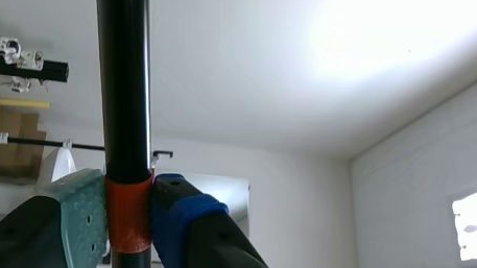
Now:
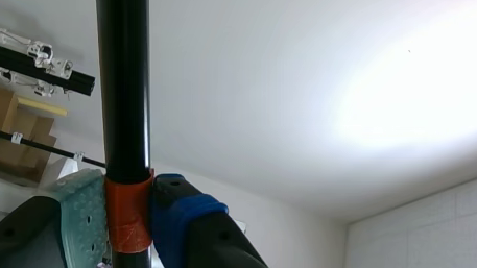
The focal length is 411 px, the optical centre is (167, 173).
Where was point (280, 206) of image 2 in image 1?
[279, 156]
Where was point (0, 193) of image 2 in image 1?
[2, 197]
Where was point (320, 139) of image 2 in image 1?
[304, 80]
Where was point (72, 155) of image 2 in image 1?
[61, 144]
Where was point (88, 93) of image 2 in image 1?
[64, 79]
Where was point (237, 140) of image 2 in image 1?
[222, 97]
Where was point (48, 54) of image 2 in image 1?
[16, 48]
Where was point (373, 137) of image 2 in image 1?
[355, 67]
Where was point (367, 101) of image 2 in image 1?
[343, 32]
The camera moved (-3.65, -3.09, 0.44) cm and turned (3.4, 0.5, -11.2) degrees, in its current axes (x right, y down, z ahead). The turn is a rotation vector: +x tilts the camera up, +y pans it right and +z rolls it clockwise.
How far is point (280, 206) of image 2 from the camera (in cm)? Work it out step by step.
Match in image 1: (279, 156)
Lens distortion: small
Corrected for the turn = (279, 156) rotated by (-3.4, -0.5, 11.2) degrees = (274, 202)
Shift in x = 274 - 280 = -6 px, too small to triangulate
Estimated depth ~ 268.5 cm
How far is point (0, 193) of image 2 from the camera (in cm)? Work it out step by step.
Match in image 1: (2, 197)
Lens distortion: small
Corrected for the turn = (2, 197) rotated by (-3.4, -0.5, 11.2) degrees = (-7, 188)
Shift in x = -7 - 0 = -7 px, too small to triangulate
Estimated depth ~ 206.1 cm
